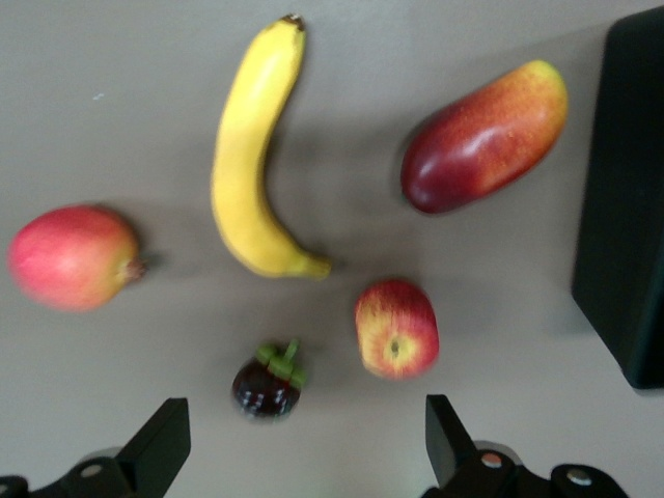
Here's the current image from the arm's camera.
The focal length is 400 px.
Work out which of the point at (184,278) and the point at (627,221) is closer to the camera. Tell me briefly.
Pretty sure it's the point at (627,221).
Estimate the distance from the camera to the point at (132,306). Answer in cm. Tell me briefly.
Around 36.6cm.
depth from camera for the point at (402,34)
Answer in cm. Tell me briefly.
The point at (402,34) sits about 26.6cm away.
